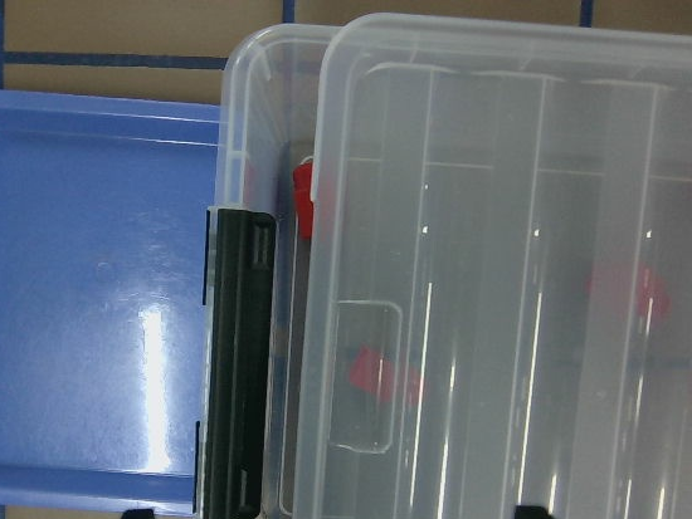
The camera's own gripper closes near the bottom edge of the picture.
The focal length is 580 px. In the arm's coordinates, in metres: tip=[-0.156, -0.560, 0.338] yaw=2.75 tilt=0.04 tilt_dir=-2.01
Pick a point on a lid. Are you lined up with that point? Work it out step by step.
Lid: pixel (69, 200)
Where the gripper would land: (307, 344)
Gap right in the image ≈ -0.197 m
Gap up in the image ≈ 0.123 m
Image right, in the arm's axes = (cos(yaw), sin(yaw)) = (cos(2.75), sin(2.75)) = (-0.924, 0.382)
Image up, in the arm's axes = (-sin(yaw), cos(yaw)) = (-0.382, -0.924)
Move = gap right * image right + gap up * image up = -0.197 * (-0.924, 0.382) + 0.123 * (-0.382, -0.924) = (0.135, -0.189) m
Goal = tip + move = (-0.156, -0.560) + (0.135, -0.189) = (-0.021, -0.749) m
Length of the move = sqrt(0.135^2 + (-0.189)^2) = 0.232 m
Lined up (within 0.02 m)? 0.232 >= 0.02, so no
